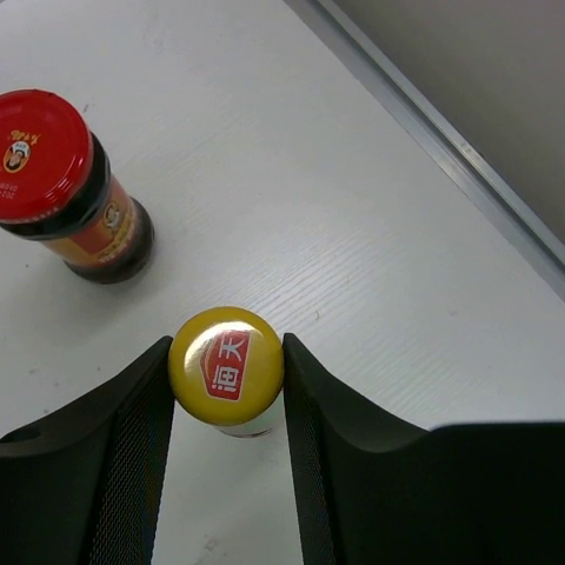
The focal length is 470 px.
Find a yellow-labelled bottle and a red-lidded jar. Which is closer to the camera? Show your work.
Yellow-labelled bottle: at (225, 353), depth ≈ 12.7 cm
Red-lidded jar: at (28, 165), depth ≈ 20.8 cm
Compare the depths: 12.7 < 20.8
Closer: yellow-labelled bottle
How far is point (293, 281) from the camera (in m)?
0.326
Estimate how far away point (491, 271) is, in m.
0.321
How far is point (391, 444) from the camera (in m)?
0.068
